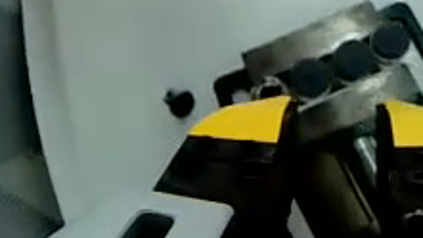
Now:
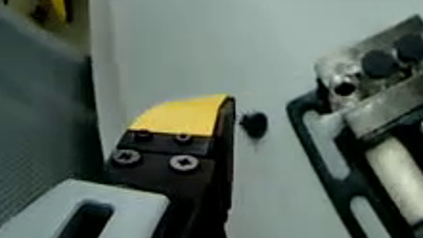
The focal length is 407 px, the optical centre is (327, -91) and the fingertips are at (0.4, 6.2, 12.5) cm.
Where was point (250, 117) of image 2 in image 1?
[176, 95]
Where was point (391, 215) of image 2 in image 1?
[320, 221]
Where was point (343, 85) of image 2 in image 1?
[273, 87]
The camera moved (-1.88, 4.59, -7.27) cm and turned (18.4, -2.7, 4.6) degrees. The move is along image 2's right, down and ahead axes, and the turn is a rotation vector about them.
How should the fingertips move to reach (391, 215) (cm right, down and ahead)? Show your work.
Same point in image 1: (320, 221)
Lens distortion: too large to triangulate
Estimated depth ≈ 18.5 cm
Right of the camera ≈ 3.7 cm
Down from the camera ≈ 17.7 cm
Offset = (right, down, depth) − fingertips = (3.7, 17.7, 18.5) − (0.4, 6.2, 12.5) = (3.3, 11.5, 6.0) cm
If I closed now, would that point be between the fingertips? no
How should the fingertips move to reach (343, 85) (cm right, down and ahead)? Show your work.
Same point in image 1: (273, 87)
Lens distortion: large, but it mostly cancels out here
Without the rotation = (273, 87) rotated by (-18.4, 2.7, -4.6) degrees = (306, 278)
Parallax in y = 278 − 85 = 193 px
Pixels from centre = 278 − (-91) = 369 px
Depth = (focal length × move down − pixels from centre × move ahead) ÷ parallax = (407 × 4.59 − 369 × (-7.27)) ÷ 193 = (1868.13 − (-2682.63)) ÷ 193 = 4550.76 ÷ 193 = 23.6 cm
Right of the camera ≈ 1.0 cm
Down from the camera ≈ 10.9 cm
Offset = (right, down, depth) − fingertips = (1.0, 10.9, 23.6) − (0.4, 6.2, 12.5) = (0.6, 4.7, 11.1) cm
If I closed now, would that point be between the fingertips? no
